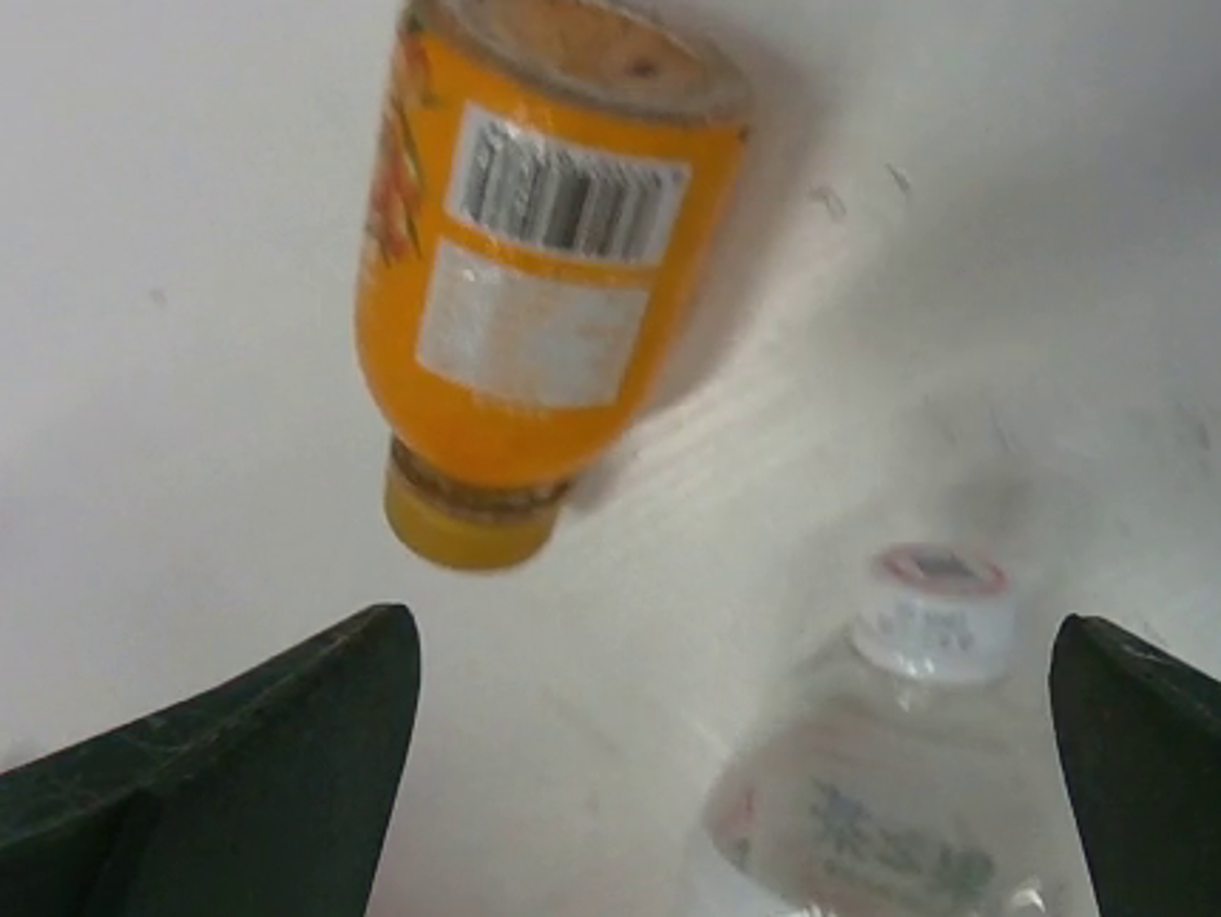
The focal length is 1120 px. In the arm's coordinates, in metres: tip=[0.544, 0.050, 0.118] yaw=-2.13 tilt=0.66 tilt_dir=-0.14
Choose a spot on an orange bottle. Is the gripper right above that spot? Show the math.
Orange bottle: at (560, 134)
Where the gripper would land: (880, 453)
Offset right in the image ≈ -0.038 m
Offset up in the image ≈ 0.065 m
Image right, in the arm's axes = (cos(yaw), sin(yaw)) = (cos(-2.13), sin(-2.13)) = (-0.531, -0.848)
Image up, in the arm's axes = (-sin(yaw), cos(yaw)) = (0.848, -0.531)
Move = offset right · image right + offset up · image up = -0.038 · (-0.531, -0.848) + 0.065 · (0.848, -0.531) = (0.075, -0.002) m
Target = tip + move = (0.544, 0.050) + (0.075, -0.002) = (0.619, 0.048) m
Distance to move = √(0.075² + (-0.002)²) = 0.075 m
Lined up (within 0.02 m)? 0.075 ≥ 0.02, so no
